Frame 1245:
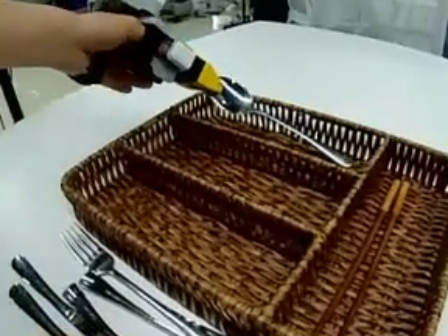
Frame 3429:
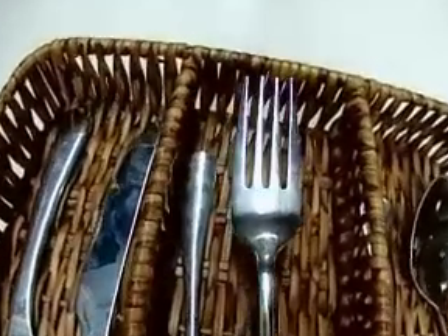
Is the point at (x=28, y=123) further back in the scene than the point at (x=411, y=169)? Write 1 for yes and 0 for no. 0
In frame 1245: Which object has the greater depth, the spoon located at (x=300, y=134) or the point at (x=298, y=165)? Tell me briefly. The spoon located at (x=300, y=134), I'd say.
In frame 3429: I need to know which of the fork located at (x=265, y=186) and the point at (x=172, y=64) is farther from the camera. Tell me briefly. That would be the point at (x=172, y=64).
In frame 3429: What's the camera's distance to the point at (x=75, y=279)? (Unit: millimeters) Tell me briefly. It's roughly 131 mm from the lens.
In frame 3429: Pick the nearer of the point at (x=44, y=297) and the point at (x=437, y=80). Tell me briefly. It's the point at (x=44, y=297).
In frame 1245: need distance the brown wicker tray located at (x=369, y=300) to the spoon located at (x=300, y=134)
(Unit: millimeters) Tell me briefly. 213 mm
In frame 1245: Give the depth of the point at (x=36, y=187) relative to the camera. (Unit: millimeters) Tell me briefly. Its depth is about 395 mm.
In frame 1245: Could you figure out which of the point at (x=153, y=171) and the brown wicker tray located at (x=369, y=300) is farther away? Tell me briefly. The farther one is the point at (x=153, y=171).
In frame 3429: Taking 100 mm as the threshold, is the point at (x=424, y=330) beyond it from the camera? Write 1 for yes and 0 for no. 1
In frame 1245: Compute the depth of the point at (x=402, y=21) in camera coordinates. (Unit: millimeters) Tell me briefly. The depth is 811 mm.
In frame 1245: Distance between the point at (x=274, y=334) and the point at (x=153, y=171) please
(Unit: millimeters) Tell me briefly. Around 216 mm.
